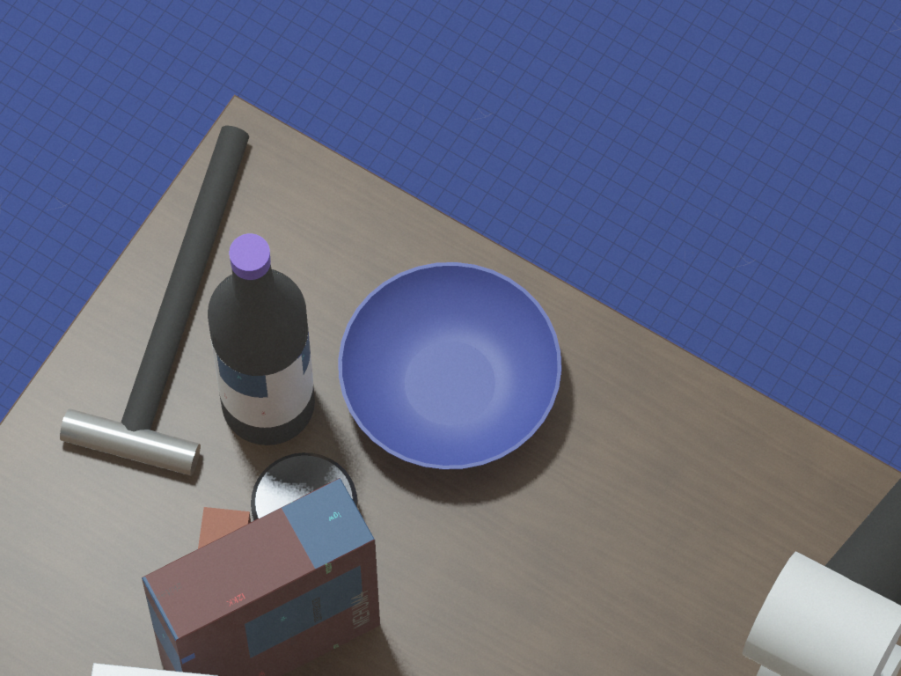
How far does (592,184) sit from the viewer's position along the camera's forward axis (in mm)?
4253

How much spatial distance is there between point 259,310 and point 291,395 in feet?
0.475

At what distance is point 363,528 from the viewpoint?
2917 mm

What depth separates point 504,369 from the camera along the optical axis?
3.180 m

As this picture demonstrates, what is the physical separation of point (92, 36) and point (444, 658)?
141.9cm

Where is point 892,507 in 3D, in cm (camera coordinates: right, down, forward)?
(30.9, 11.9, 274.0)

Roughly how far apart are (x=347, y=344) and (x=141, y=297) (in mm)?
184

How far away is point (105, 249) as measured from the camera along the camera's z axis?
4.225 m

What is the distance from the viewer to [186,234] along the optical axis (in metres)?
3.209

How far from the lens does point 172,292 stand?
3185mm

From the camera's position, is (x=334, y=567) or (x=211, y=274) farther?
(x=211, y=274)

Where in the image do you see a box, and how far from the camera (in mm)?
(269, 591), 2898 mm

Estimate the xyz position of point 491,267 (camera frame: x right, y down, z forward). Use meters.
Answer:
(0.034, -0.058, 3.219)

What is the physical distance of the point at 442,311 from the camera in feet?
10.472

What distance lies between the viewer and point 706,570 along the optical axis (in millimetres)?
3118

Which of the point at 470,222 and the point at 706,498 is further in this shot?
the point at 470,222

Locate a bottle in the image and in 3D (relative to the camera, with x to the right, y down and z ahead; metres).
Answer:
[261, 348], at (-0.144, 0.008, 2.981)

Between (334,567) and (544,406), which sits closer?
(334,567)

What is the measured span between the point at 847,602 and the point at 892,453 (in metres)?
1.489
